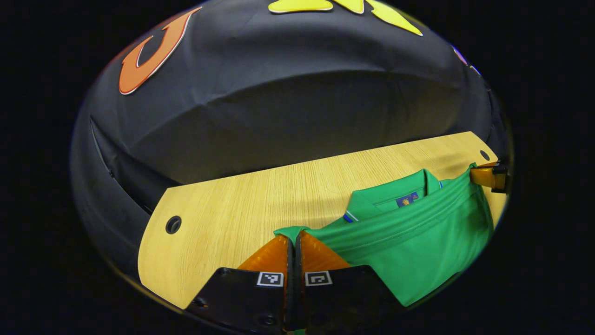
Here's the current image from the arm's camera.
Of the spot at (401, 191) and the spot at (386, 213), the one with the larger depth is the spot at (401, 191).
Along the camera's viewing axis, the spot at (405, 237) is 13 cm out.
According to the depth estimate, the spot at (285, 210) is 21 cm from the camera.
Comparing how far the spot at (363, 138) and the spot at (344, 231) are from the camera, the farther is the spot at (363, 138).
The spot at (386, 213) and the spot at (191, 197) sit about 37 cm from each other.
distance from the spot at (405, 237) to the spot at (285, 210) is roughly 17 cm
